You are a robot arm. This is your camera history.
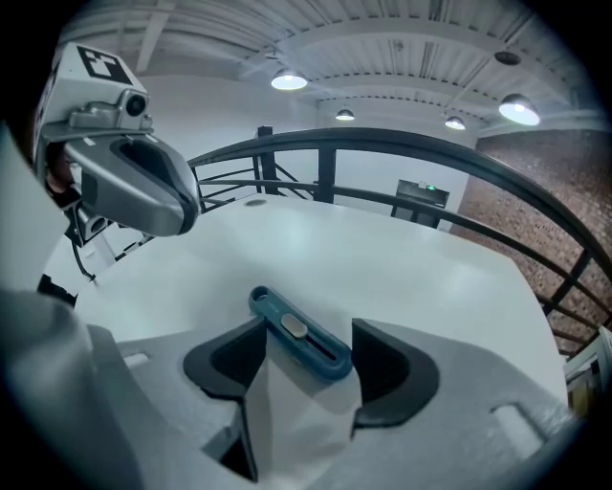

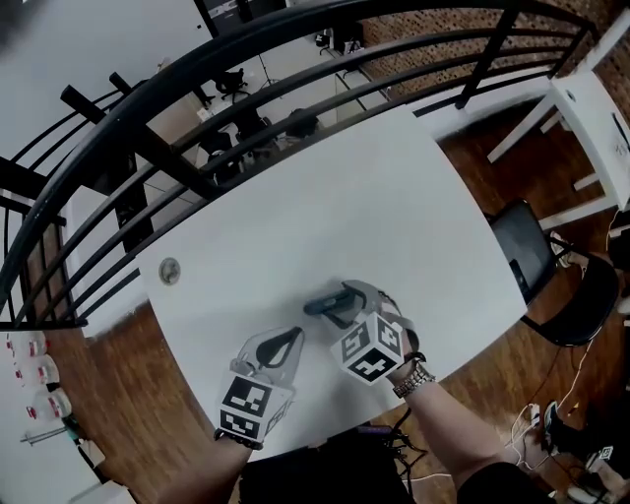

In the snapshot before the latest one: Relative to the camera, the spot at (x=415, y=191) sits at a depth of 4.4 metres.
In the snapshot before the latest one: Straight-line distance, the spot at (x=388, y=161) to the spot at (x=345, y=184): 1.7 metres.
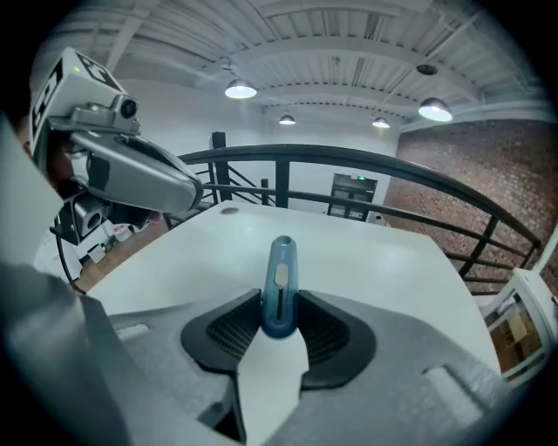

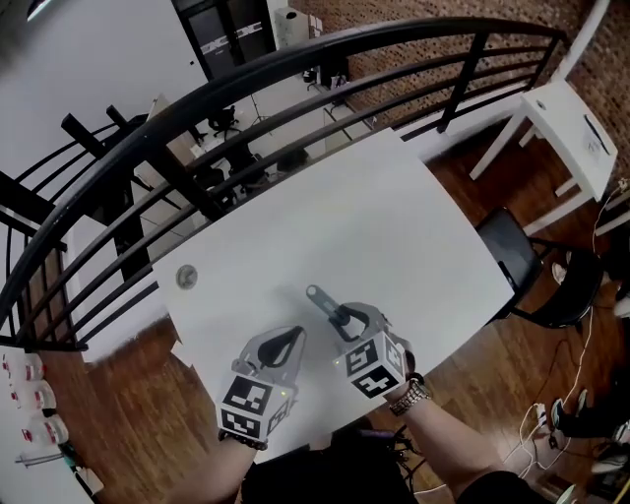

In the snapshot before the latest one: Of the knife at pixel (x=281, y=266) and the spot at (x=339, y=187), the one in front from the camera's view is the knife at pixel (x=281, y=266).
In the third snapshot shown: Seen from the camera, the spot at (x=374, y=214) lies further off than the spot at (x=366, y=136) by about 1.3 metres.
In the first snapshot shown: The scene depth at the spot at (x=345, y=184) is 5.1 metres.
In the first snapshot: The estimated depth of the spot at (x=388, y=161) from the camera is 4.0 metres.
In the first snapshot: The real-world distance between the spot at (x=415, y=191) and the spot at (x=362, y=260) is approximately 6.0 metres.
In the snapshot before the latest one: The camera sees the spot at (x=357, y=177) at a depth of 5.0 metres.
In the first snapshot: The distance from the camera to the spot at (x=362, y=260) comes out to 0.2 metres.
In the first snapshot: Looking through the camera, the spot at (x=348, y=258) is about 0.2 metres away.
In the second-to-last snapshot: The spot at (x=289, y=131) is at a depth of 4.6 metres.
